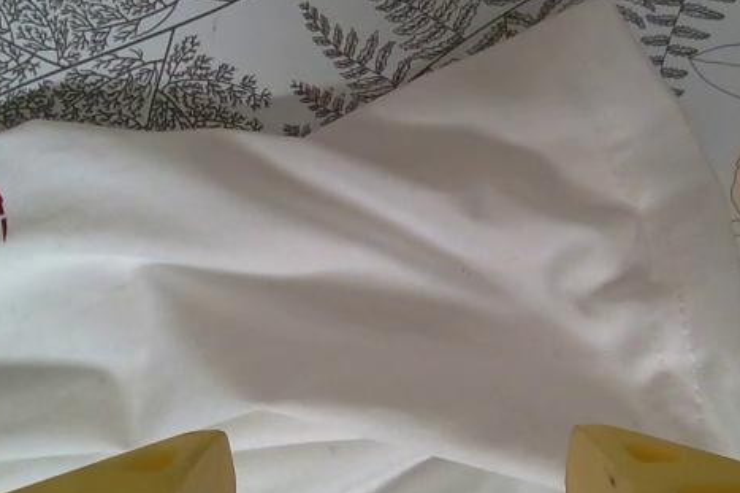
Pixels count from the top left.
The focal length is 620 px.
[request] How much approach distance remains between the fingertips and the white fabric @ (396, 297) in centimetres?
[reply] approximately 6.7 centimetres
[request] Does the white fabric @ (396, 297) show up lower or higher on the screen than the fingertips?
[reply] higher
